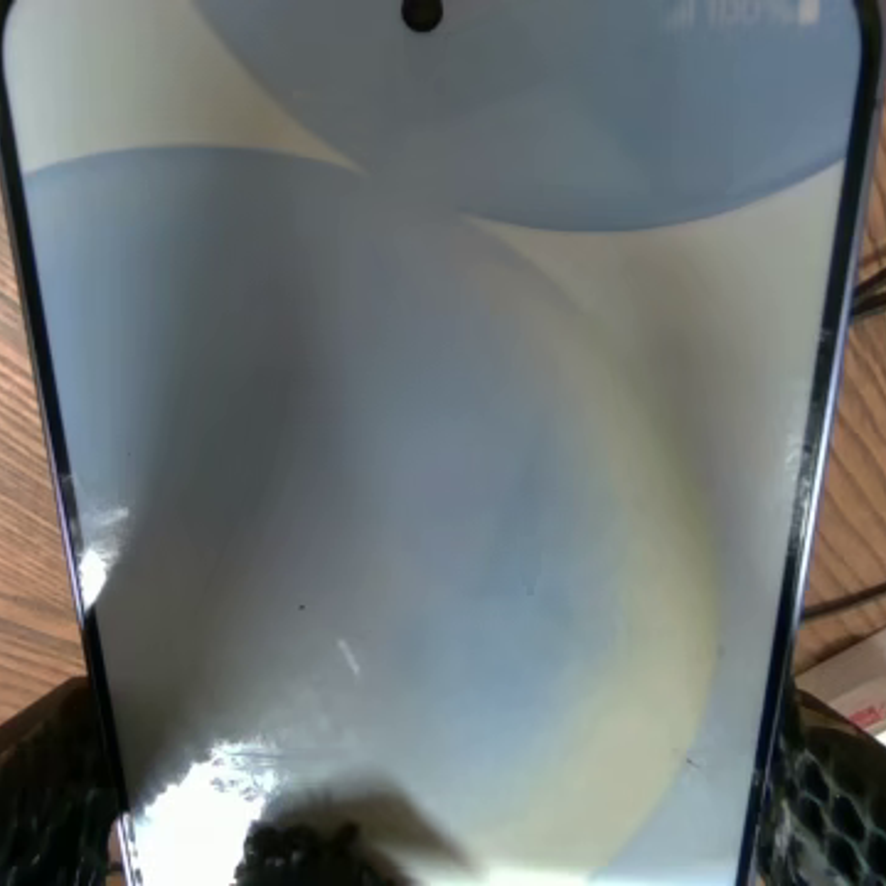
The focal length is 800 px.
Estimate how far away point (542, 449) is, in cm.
7.2
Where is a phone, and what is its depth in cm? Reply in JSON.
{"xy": [436, 237], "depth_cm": 6.5}
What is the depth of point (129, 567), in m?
0.076
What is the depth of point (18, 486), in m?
0.238
